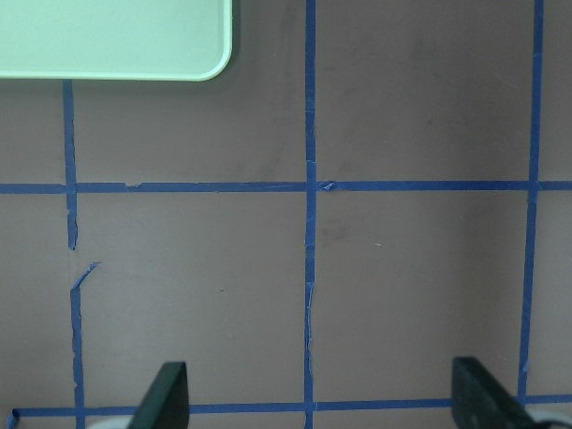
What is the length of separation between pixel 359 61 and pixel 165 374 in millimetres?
385

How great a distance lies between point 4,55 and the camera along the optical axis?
1.385ft

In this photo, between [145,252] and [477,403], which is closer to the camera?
[477,403]

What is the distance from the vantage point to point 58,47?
42.4 cm

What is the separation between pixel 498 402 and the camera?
11.6cm

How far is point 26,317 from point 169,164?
0.22 metres

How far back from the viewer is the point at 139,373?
0.46 meters

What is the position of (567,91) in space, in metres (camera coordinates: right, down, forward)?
(0.295, -0.129, 0.453)

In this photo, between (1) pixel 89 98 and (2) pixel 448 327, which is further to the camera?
(2) pixel 448 327

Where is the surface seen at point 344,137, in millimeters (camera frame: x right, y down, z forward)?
(60, -79, 447)

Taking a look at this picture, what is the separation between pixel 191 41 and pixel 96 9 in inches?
3.79

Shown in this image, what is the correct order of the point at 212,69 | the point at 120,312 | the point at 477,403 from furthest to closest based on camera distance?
the point at 120,312, the point at 212,69, the point at 477,403

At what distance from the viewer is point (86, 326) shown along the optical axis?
1.484ft

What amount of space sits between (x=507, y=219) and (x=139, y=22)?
0.43 meters

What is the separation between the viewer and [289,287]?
18.06 inches

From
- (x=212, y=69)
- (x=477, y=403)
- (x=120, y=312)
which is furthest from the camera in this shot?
(x=120, y=312)

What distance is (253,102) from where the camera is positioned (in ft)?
1.44

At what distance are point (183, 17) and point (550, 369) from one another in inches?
21.27

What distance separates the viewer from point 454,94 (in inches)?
17.65

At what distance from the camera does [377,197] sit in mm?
455

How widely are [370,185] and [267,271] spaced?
0.14 metres

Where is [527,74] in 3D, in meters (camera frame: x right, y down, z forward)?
(0.250, -0.145, 0.450)

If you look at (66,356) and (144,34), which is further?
(66,356)
